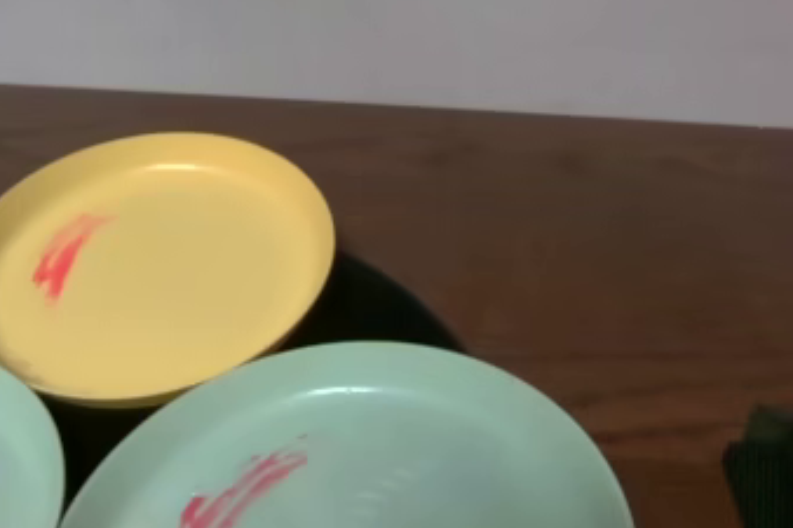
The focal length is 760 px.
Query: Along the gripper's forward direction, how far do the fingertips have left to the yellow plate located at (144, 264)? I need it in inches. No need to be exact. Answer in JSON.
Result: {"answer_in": 11}
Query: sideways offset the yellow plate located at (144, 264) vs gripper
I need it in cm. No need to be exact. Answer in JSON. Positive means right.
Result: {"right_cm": -10}
